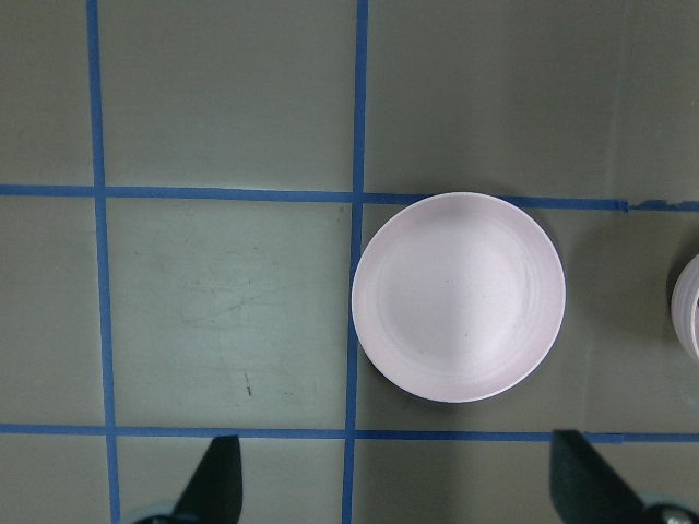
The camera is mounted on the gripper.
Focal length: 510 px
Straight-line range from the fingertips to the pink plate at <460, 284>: 35 centimetres.
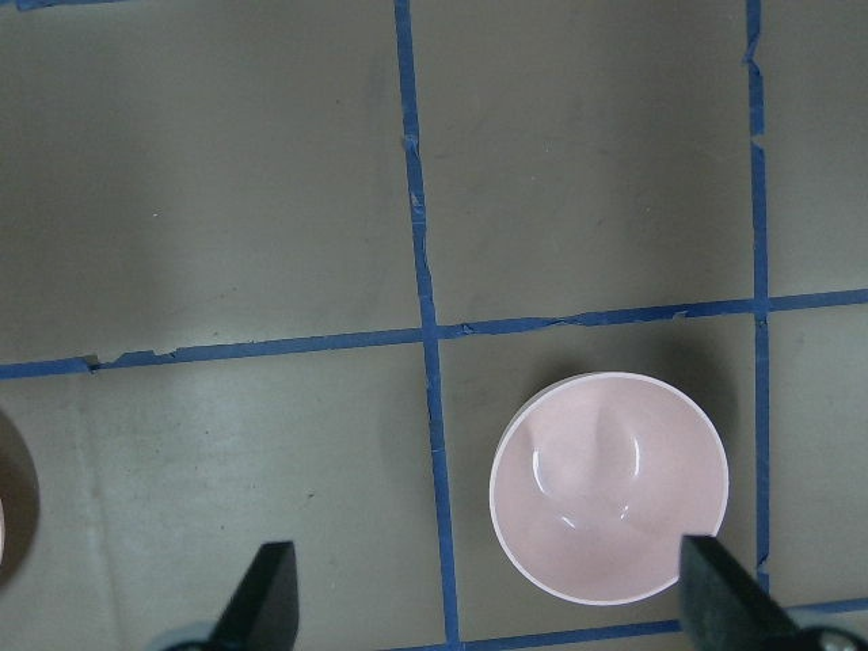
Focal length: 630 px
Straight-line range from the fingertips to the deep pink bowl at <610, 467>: 32 centimetres.
